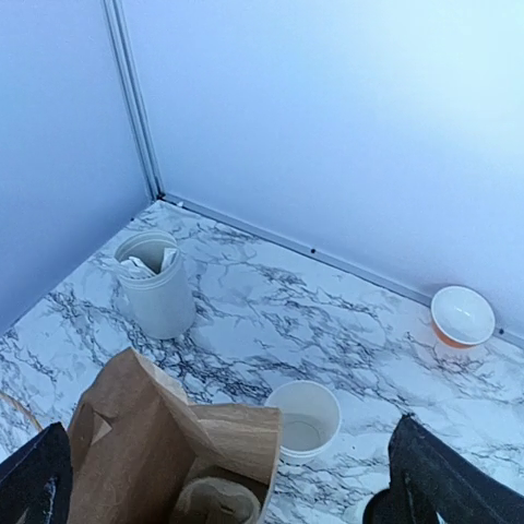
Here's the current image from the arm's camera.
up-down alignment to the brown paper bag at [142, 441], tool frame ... Down by 0.188 meters.
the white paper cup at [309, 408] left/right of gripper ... Right.
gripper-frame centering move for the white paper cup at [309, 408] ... Right by 0.100 meters; down by 0.260 meters.
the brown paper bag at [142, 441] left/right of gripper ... Left.
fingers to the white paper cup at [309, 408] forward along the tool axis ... 0.239 meters.
